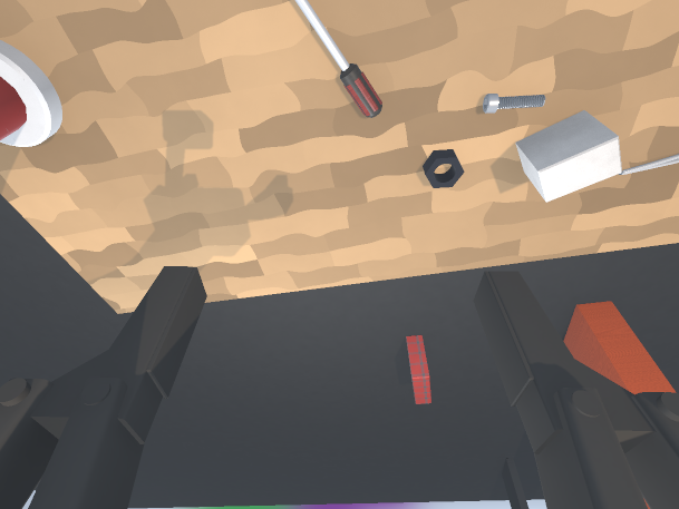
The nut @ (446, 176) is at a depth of 36 cm.
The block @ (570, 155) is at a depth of 29 cm.
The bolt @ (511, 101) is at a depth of 31 cm.
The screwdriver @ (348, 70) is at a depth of 29 cm.
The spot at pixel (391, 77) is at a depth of 30 cm.
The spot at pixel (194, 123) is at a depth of 33 cm.
